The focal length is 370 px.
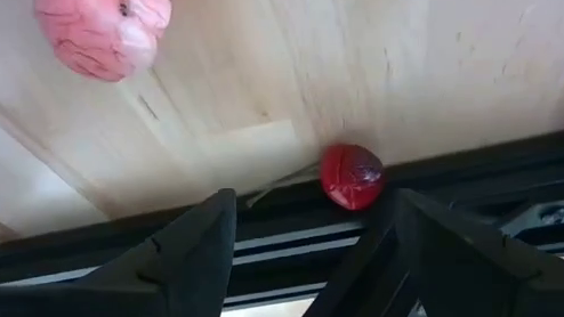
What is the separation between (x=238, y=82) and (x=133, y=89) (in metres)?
0.031

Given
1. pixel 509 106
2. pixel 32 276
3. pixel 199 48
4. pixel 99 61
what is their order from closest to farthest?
1. pixel 99 61
2. pixel 199 48
3. pixel 509 106
4. pixel 32 276

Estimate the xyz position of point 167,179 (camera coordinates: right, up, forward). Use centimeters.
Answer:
(-4.4, -0.8, 14.6)

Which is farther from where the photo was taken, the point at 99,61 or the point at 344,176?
the point at 344,176

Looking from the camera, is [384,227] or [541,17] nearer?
[541,17]

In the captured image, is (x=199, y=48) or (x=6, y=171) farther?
(x=6, y=171)

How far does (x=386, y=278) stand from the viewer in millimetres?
120

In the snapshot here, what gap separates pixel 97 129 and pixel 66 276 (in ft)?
0.249

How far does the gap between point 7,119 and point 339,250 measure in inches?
5.01

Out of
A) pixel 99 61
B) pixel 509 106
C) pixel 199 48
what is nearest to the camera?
pixel 99 61

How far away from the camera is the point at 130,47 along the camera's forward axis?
7.8cm

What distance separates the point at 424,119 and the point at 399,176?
26 millimetres

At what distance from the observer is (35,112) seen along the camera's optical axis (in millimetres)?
116

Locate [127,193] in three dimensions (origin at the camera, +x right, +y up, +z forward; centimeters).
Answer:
(-6.2, -1.4, 15.1)

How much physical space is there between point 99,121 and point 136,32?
0.054 metres

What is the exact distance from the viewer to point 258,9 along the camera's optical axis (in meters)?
0.093

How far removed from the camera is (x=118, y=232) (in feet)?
0.529

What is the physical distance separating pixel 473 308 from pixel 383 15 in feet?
0.233

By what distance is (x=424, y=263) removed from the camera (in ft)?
0.295

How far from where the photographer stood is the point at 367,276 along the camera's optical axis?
124mm

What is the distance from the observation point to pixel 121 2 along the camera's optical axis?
74 mm

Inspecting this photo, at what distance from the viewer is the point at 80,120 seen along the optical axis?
4.72 inches

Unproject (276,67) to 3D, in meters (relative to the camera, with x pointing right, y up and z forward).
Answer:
(-0.001, 0.026, 0.107)
